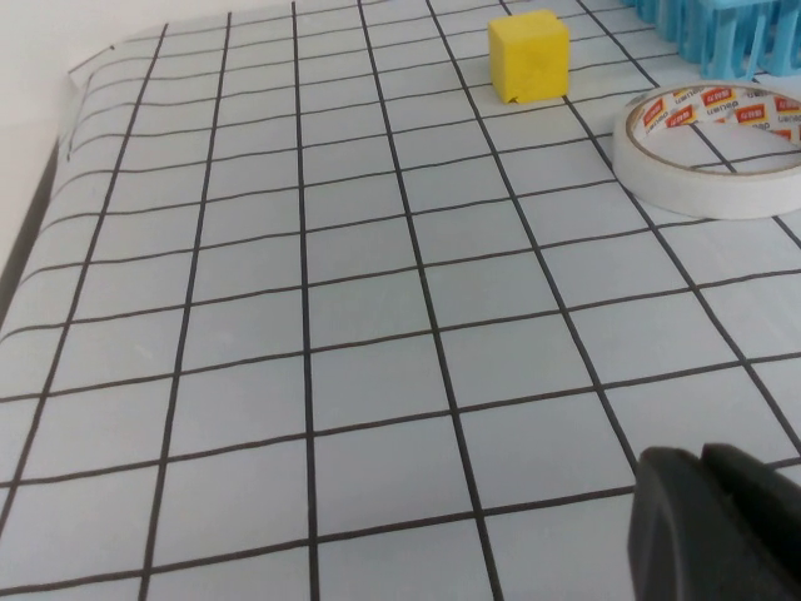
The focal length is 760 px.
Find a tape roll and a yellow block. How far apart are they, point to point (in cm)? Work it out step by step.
Tape roll: pixel (710, 149), depth ~ 39.6 cm
Yellow block: pixel (528, 53), depth ~ 44.1 cm
Difference in the image plane ~ 10.8 cm
Depth difference = 44.1 - 39.6 = 4.5 cm
Straight-line distance = sqrt(difference in the image plane**2 + depth difference**2) = sqrt(10.8**2 + 4.5**2) = 11.7 cm
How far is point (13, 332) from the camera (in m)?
0.350
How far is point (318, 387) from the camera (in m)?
0.300
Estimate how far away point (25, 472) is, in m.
0.282
